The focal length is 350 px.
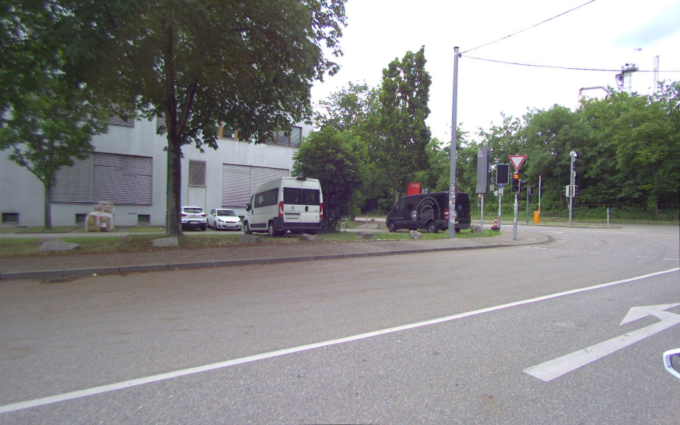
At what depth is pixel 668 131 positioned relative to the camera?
103 feet

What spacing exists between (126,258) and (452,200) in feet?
45.9

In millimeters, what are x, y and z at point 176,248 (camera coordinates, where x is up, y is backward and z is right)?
(-995, -10666, -5092)

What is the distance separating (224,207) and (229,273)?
18.7 meters

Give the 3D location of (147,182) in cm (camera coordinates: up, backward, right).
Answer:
(230, -2564, -1438)

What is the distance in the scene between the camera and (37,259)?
8407 millimetres

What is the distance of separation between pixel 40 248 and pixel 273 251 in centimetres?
623

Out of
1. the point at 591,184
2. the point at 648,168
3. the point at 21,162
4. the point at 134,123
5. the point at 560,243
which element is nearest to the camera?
the point at 560,243

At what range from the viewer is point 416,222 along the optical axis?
20.7 m

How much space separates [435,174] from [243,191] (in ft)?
142

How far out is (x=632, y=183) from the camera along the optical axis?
3325 cm

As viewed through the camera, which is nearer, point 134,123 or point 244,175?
point 134,123

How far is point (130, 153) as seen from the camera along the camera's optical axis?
2511 centimetres

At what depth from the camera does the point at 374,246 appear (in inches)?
489

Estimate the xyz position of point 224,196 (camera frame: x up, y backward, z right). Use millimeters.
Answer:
(1441, -28510, -9660)

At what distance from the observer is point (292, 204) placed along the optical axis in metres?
14.3

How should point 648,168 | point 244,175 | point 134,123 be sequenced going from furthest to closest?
point 648,168
point 244,175
point 134,123

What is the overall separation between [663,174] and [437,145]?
36.7 meters

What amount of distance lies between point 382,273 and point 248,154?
78.3 feet

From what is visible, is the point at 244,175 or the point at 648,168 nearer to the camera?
the point at 244,175

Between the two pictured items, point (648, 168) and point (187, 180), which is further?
point (648, 168)

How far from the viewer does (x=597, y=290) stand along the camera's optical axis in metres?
6.66

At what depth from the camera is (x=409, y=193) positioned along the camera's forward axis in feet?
98.7
